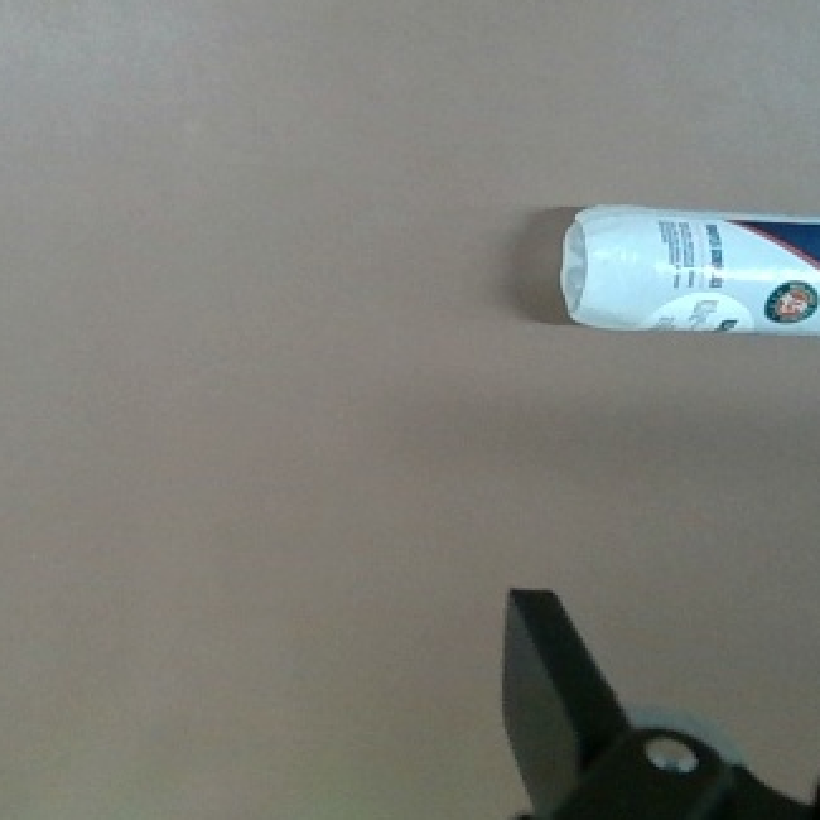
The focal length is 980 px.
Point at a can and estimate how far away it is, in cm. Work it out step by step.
Pixel: (644, 271)
Edge pixels: (762, 330), (767, 214)
Span in the image = √((767 − 762)² + (330 − 214)²) = 116 px
Actual span ≈ 6.8 cm
Distance = focal length × actual span ÷ span in the image = 980 × 6.8 ÷ 116 = 57.4 cm
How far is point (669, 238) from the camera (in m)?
0.561
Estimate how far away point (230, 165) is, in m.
0.630
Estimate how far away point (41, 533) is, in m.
0.673
